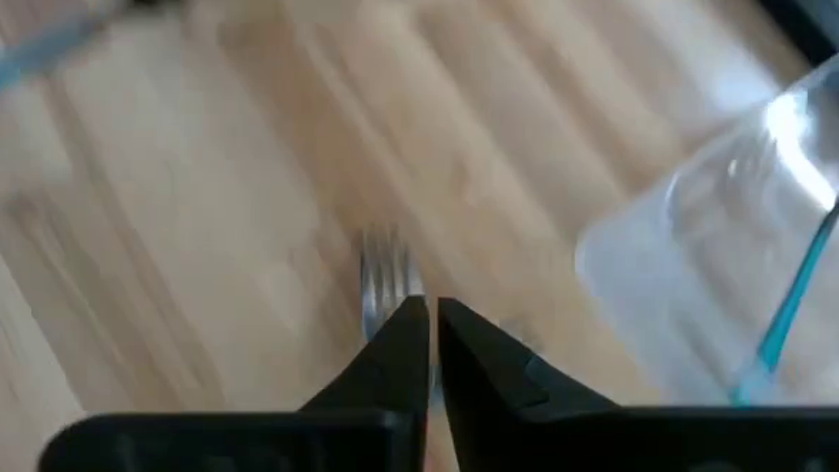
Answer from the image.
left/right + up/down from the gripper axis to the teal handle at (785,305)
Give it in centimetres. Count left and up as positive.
-18.7, -5.9
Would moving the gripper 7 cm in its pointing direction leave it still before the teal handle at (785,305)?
Yes
